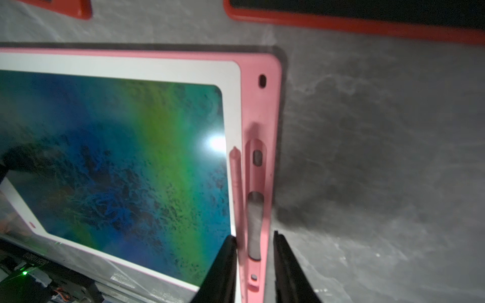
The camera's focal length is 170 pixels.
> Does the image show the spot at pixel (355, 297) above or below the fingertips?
below
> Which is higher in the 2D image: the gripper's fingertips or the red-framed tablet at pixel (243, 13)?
the red-framed tablet at pixel (243, 13)
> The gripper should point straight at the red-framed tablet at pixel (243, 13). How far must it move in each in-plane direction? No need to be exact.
0 cm to the left / 10 cm up
